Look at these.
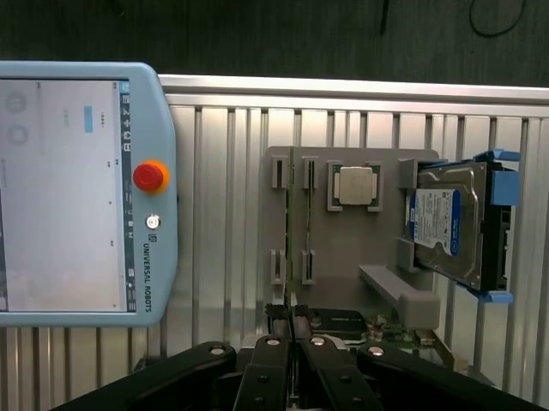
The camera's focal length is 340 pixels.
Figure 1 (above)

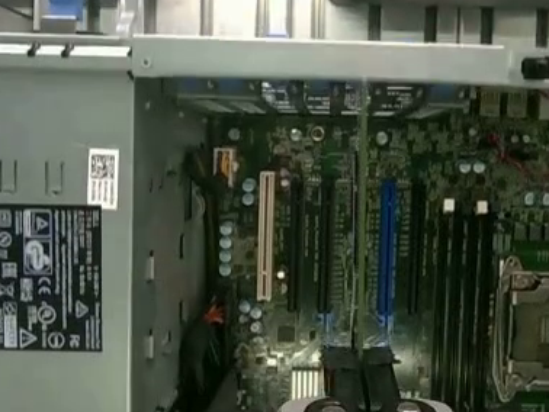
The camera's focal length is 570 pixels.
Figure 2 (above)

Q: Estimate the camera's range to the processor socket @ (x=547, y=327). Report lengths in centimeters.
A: That's 37.9cm.
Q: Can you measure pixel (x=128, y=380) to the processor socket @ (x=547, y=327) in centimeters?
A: roughly 27.8cm
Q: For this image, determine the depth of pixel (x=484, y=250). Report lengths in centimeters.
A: Approximately 38.0cm.
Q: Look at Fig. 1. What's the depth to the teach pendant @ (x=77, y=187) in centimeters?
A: It's about 37.4cm away.
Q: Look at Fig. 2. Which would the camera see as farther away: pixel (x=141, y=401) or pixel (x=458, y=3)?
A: That would be pixel (x=458, y=3).
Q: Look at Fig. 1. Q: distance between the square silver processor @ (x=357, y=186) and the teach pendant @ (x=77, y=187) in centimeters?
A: ~31.6cm
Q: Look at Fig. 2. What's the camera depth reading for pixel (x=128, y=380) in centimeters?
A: About 26.0cm from the camera.
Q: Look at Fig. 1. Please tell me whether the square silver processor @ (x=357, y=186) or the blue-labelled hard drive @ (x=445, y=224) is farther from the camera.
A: That's the square silver processor.
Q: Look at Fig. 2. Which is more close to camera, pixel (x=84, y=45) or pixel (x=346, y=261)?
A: Pixel (x=84, y=45) is closer.
